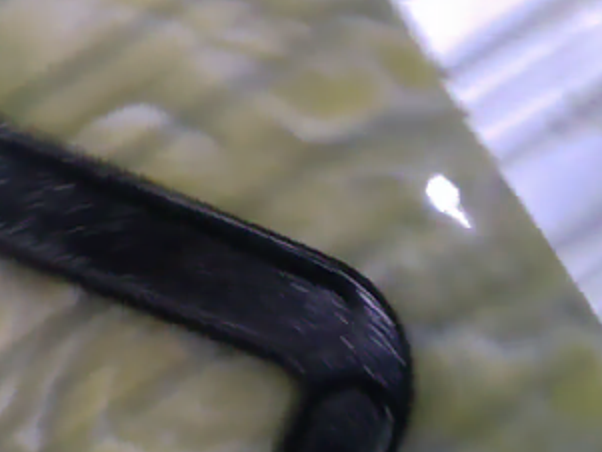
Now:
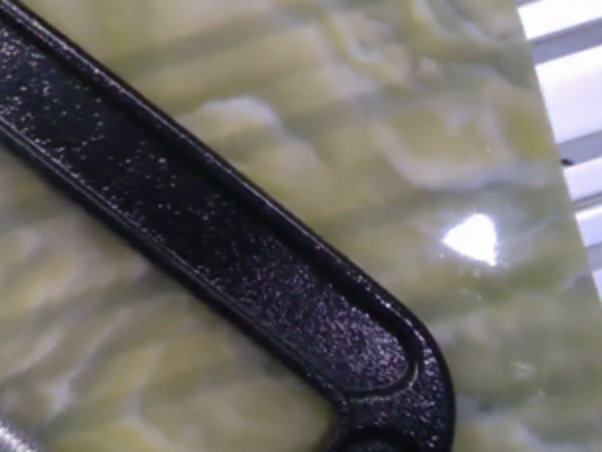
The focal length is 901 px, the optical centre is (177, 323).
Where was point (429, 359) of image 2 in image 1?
[369, 301]
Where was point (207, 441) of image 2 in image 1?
[186, 441]
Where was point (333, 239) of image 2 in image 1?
[247, 214]
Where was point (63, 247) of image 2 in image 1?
out of view
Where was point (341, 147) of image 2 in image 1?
[229, 126]
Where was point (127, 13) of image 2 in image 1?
out of view
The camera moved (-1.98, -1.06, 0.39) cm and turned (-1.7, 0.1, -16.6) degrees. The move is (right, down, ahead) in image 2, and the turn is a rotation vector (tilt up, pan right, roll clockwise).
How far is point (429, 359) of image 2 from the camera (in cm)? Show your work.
Match in image 1: (369, 301)
Lens distortion: small
Without the rotation = (369, 301) rotated by (1.7, -0.1, 16.6) degrees = (370, 330)
Parallax in x = 370 - 429 = -59 px
Pixels from centre = 370 - 177 = 193 px
Depth = (focal length × move right - pixels from centre × move ahead) / parallax = (901 × (-1.98) - 193 × 0.39) / (-59) = (-1783.98 - 75.27) / (-59) = -1859.25 / (-59) = 31.5 cm
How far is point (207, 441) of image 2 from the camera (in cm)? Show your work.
Match in image 1: (186, 441)
Lens distortion: small
Without the rotation = (186, 441) rotated by (1.7, -0.1, 16.6) degrees = (154, 412)
Parallax in x = 154 - 207 = -53 px
Pixels from centre = 154 - 177 = -23 px
Depth = (focal length × move right - pixels from centre × move ahead) / parallax = (901 × (-1.98) - (-23) × 0.39) / (-53) = (-1783.98 - (-8.97)) / (-53) = -1775.01 / (-53) = 33.5 cm
